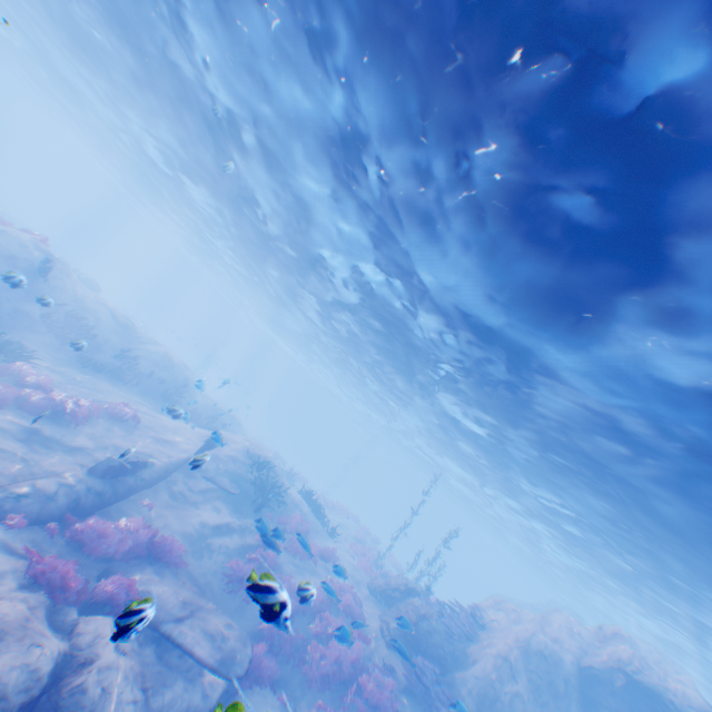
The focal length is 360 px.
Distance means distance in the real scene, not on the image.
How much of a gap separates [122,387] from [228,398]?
4005cm

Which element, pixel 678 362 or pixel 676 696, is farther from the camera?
pixel 676 696

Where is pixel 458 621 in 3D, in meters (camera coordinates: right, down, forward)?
(4.86, 12.54, 16.83)

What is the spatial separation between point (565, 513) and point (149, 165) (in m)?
41.8

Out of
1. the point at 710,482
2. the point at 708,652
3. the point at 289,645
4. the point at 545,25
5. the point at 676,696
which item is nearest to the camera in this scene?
the point at 545,25

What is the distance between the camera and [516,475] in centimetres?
2325

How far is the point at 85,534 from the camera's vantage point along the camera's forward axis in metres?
8.94

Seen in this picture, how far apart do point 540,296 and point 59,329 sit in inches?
854

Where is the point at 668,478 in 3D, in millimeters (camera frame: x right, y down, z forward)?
(10293, 4055, 11742)

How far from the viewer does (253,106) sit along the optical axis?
12.6 m

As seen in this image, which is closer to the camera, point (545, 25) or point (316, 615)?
point (545, 25)

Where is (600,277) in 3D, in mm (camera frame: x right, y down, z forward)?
(5415, -1739, 7895)

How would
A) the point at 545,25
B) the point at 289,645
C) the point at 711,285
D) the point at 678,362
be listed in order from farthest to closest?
the point at 289,645, the point at 678,362, the point at 711,285, the point at 545,25

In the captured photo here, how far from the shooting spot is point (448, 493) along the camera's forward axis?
54.8 m

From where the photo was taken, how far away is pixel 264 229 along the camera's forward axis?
22.1 meters

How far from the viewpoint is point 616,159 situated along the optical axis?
598 cm

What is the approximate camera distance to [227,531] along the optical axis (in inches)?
548

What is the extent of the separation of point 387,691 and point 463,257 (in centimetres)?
1395

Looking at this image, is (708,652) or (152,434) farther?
(708,652)

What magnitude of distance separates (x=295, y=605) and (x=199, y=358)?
7105 centimetres

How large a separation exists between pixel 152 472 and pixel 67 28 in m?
25.3

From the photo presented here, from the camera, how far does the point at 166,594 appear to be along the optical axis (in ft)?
31.0

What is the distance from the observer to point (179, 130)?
1958cm
